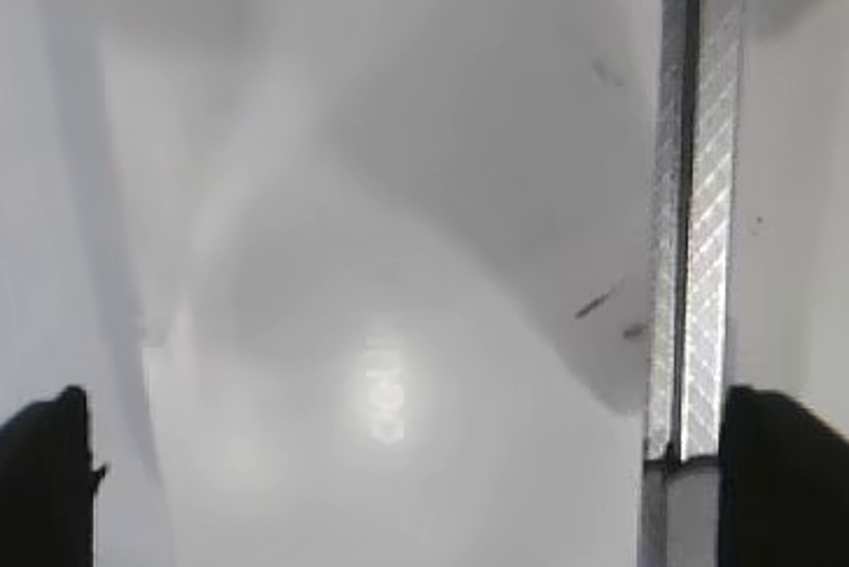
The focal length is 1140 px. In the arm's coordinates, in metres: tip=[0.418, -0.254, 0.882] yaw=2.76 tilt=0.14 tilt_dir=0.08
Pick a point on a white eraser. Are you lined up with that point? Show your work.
White eraser: at (390, 227)
Spot straight below the gripper: (411, 380)
Error right in the picture ≈ -0.002 m
Error up in the picture ≈ 0.019 m
Picture right, in the arm's axes = (cos(yaw), sin(yaw)) = (cos(2.76), sin(2.76)) = (-0.928, 0.372)
Picture up, in the arm's axes = (-sin(yaw), cos(yaw)) = (-0.372, -0.928)
Move = error right × picture right + error up × picture up = -0.002 × (-0.928, 0.372) + 0.019 × (-0.372, -0.928) = (-0.005, -0.018) m
Goal = tip + move = (0.418, -0.254) + (-0.005, -0.018) = (0.413, -0.272) m
Length of the move = √((-0.005)² + (-0.018)²) = 0.019 m
Lined up (within 0.02 m)? 0.019 < 0.02, so yes
